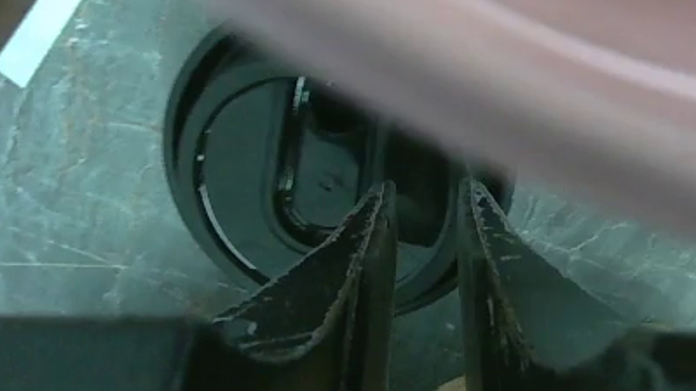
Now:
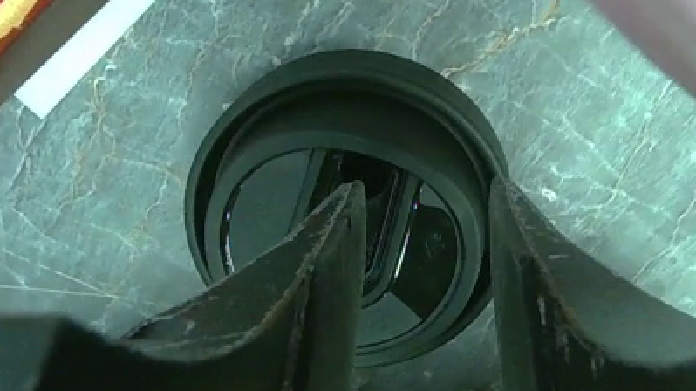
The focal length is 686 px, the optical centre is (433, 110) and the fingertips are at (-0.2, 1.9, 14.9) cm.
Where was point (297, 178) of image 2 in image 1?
[264, 118]
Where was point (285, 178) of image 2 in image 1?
[252, 120]
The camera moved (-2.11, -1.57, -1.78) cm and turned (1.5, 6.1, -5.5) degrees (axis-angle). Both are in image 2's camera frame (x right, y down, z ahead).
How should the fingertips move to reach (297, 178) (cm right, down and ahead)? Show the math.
Same point in image 1: (264, 118)
Lens distortion: small
With the camera's turn undone = (264, 118) rotated by (-1.5, -6.1, 5.5) degrees = (183, 116)
Shift in x = 183 - 297 = -114 px
Pixels from centre = 183 - 433 = -250 px
Depth = (focal length * move right - pixels from centre * move ahead) / shift = (686 * (-2.11) - (-250) * (-1.78)) / (-114) = (-1447.46 - 445) / (-114) = -1892.46 / (-114) = 16.6 cm
Right of the camera = (x - centre x) * depth / focal length = (297 - 433) * 16.6 / 686 = -3.3 cm
Down from the camera = (y - centre y) * depth / focal length = (178 - 110) * 16.6 / 686 = 1.6 cm
From the fingertips = (right, down, depth) - fingertips = (-3.3, 1.6, 16.6) - (-0.2, 1.9, 14.9) = (-3.1, -0.3, 1.7) cm
Between the fingers? maybe
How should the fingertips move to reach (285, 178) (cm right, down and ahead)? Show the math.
Same point in image 1: (252, 120)
Lens distortion: small
With the camera's turn undone = (252, 120) rotated by (-1.5, -6.1, 5.5) degrees = (170, 117)
Shift in x = 170 - 285 = -115 px
Pixels from centre = 170 - 433 = -263 px
Depth = (focal length * move right - pixels from centre * move ahead) / shift = (686 * (-2.11) - (-263) * (-1.78)) / (-115) = (-1447.46 - 468.14) / (-115) = -1915.6 / (-115) = 16.7 cm
Right of the camera = (x - centre x) * depth / focal length = (285 - 433) * 16.7 / 686 = -3.6 cm
Down from the camera = (y - centre y) * depth / focal length = (178 - 110) * 16.7 / 686 = 1.7 cm
From the fingertips = (right, down, depth) - fingertips = (-3.6, 1.7, 16.7) - (-0.2, 1.9, 14.9) = (-3.4, -0.2, 1.8) cm
Between the fingers? maybe
